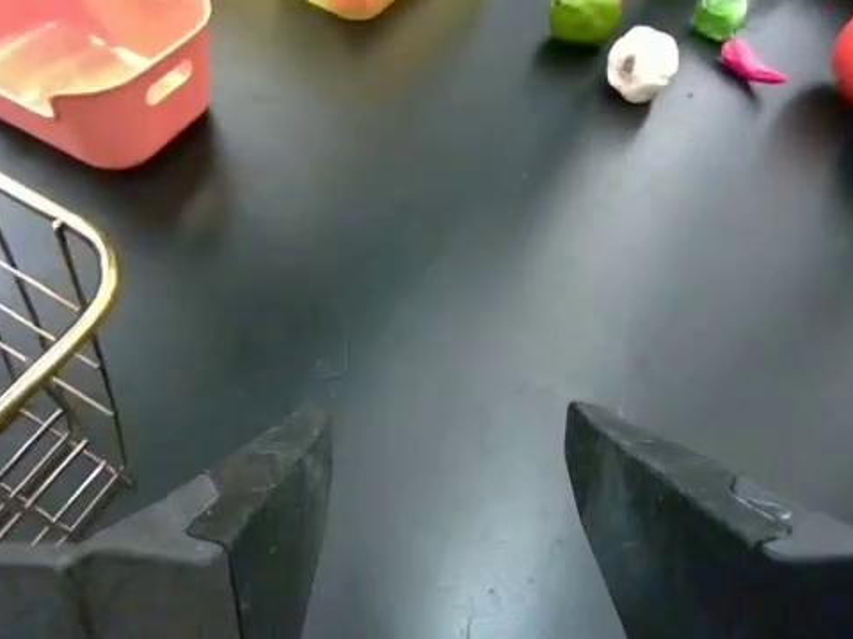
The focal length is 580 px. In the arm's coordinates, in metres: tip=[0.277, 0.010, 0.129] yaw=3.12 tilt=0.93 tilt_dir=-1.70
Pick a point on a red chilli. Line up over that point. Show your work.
Red chilli: pixel (740, 59)
Going straight down, the gripper lands at: (379, 564)
Gap right in the picture ~ 0.254 m
Gap up in the picture ~ 0.342 m
Picture right, in the arm's axes = (cos(yaw), sin(yaw)) = (cos(3.12), sin(3.12)) = (-1.000, 0.022)
Picture up, in the arm's axes = (-sin(yaw), cos(yaw)) = (-0.022, -1.000)
Move = gap right * picture right + gap up * picture up = 0.254 * (-1.000, 0.022) + 0.342 * (-0.022, -1.000) = (-0.262, -0.336) m
Target = tip + move = (0.277, 0.010) + (-0.262, -0.336) = (0.015, -0.326) m
Length of the move = sqrt((-0.262)**2 + (-0.336)**2) = 0.426 m
Lined up before moving (within 0.02 m)? 0.426 >= 0.02, so no
